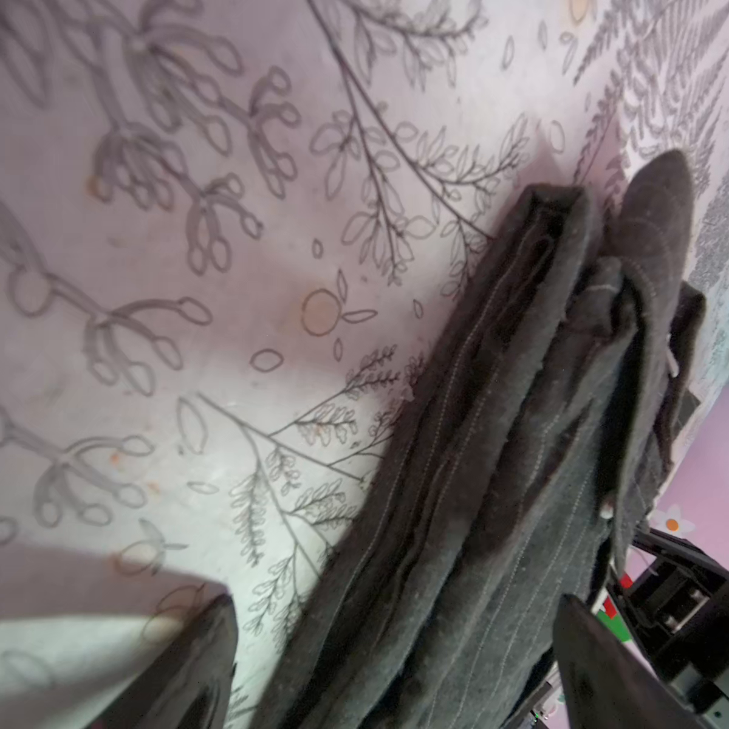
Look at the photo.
In the end effector frame, the vertical misalignment between the approach axis and the cloth at 540,414 is 37 mm up.
The axial distance from the jaws to the cloth at 540,414 is 23 mm.
To bring the tool in line with the cloth at 540,414, nudge it right.
